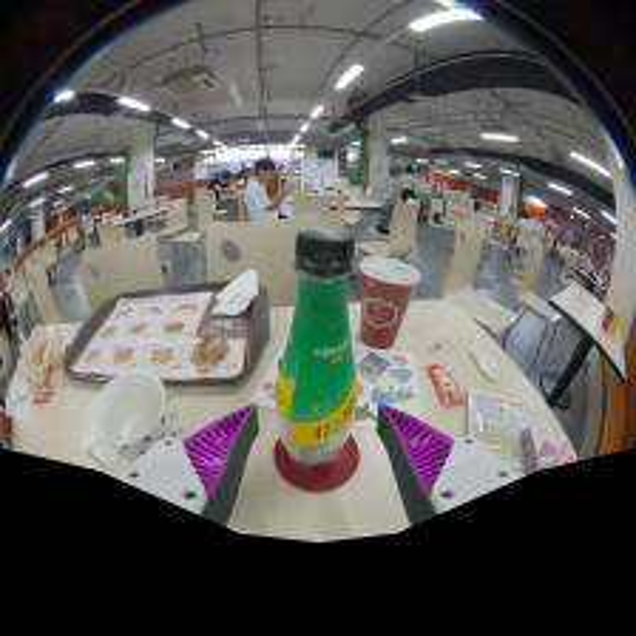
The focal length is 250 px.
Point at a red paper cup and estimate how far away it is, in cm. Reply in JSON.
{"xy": [387, 299], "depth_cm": 33.0}
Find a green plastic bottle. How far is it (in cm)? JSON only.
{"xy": [316, 336], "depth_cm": 12.0}
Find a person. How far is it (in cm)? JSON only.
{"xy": [265, 194], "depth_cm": 209.5}
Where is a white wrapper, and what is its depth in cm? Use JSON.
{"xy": [501, 427], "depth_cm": 23.8}
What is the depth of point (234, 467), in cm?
8.7
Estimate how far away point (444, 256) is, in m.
3.513
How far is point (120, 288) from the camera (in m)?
0.563
